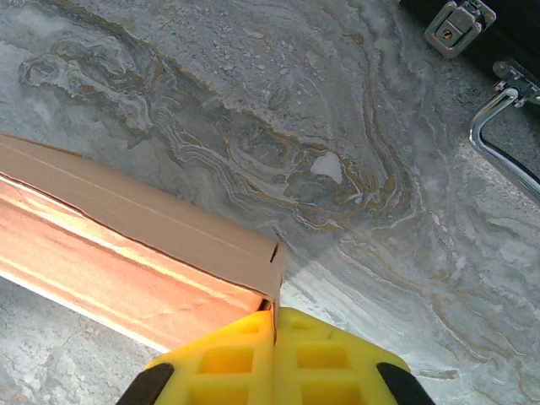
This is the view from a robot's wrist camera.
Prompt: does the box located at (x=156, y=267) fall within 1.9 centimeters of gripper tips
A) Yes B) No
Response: B

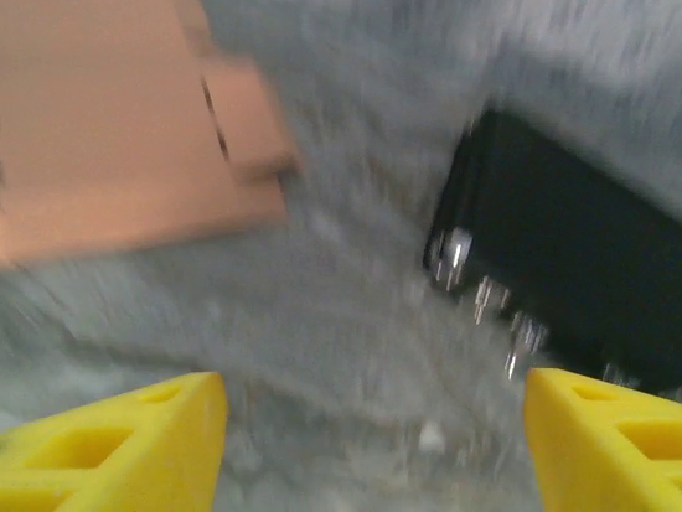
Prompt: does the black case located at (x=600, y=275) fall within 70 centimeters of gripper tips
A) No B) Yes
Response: B

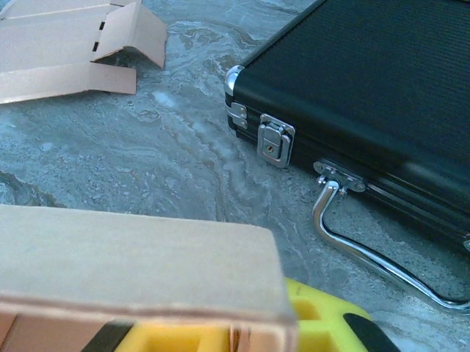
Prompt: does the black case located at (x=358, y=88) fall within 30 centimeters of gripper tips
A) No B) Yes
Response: B

